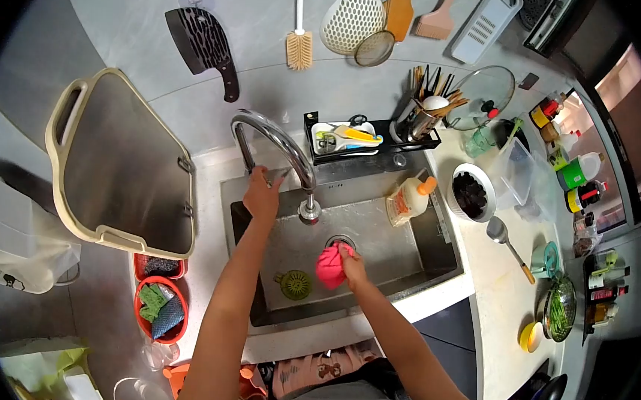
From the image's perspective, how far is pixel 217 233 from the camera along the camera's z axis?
57.7 centimetres

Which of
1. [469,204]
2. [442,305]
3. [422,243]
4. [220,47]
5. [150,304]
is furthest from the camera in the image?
[422,243]

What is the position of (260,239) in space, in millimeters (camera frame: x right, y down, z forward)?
(-120, 79, 450)

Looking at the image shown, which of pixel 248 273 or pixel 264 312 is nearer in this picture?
pixel 248 273

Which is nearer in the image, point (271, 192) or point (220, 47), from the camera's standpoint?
point (220, 47)

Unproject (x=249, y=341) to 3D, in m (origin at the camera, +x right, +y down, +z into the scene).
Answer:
(-0.182, 0.363, 0.494)

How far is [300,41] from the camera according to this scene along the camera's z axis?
0.330 meters

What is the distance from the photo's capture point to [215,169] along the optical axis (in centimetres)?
65.9

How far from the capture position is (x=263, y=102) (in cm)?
50.9

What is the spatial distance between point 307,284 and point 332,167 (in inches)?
15.61

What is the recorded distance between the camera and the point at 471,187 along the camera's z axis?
65.4cm

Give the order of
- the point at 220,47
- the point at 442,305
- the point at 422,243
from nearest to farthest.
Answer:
1. the point at 220,47
2. the point at 442,305
3. the point at 422,243

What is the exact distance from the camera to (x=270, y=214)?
0.482 meters

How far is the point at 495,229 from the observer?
0.719 m

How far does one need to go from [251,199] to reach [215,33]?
0.345m

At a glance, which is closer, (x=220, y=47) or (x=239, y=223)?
(x=220, y=47)

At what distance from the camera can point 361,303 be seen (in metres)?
0.456

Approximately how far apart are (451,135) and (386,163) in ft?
1.149

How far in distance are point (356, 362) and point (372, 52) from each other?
669 mm

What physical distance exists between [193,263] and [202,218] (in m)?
0.133

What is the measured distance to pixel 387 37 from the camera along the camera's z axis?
353 mm

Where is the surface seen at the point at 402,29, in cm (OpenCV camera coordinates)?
(16.0, -33.3, 33.6)

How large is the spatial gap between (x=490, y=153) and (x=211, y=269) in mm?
1055
